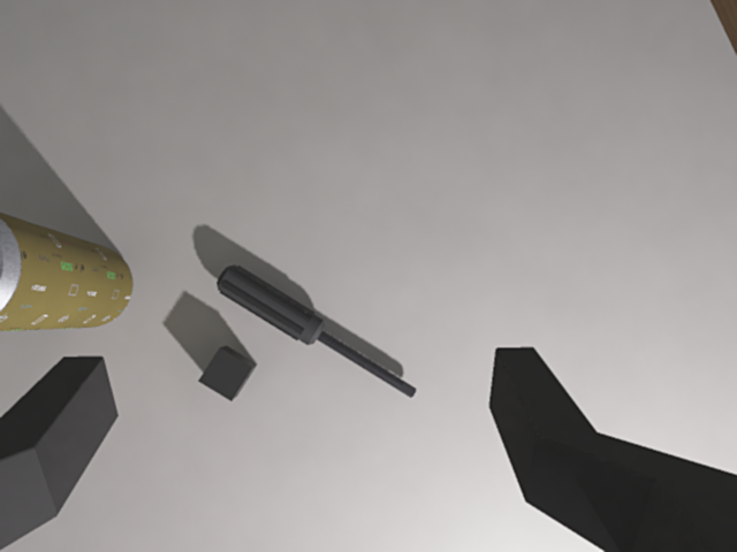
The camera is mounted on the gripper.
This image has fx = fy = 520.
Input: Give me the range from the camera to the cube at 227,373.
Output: 31.6 centimetres
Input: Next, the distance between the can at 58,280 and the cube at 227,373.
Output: 11.1 centimetres
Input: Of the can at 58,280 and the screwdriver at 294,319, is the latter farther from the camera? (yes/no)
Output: yes
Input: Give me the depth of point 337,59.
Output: 36.2 centimetres
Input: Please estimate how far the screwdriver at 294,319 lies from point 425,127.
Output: 16.2 centimetres
